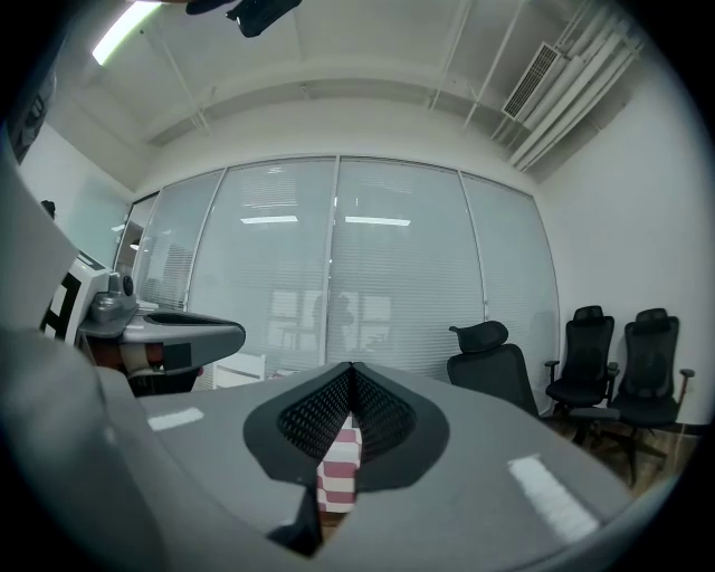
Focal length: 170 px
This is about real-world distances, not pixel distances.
For the log: distance between point (x=415, y=292) and point (x=326, y=187)? A rough figure will do.
953 millimetres.
What's the distance from my viewpoint to point (x=225, y=234)? A rough figure will do.
1030 millimetres.
Using depth, how far is point (x=412, y=152) from point (x=444, y=365)? A rough figure will do.
1669 millimetres.
Measure how far point (x=317, y=175) and point (x=225, y=234) are from each other. A rough figure will do.
818 millimetres.
Distance of point (x=412, y=152) from the lens? A rough figure will do.
1211 millimetres.
Which of point (x=444, y=365) or point (x=317, y=175) is the shorter distance from the camera?
Point (x=444, y=365).
what is distance of point (x=415, y=292) to the camera
A rough figure will do.
993 millimetres.
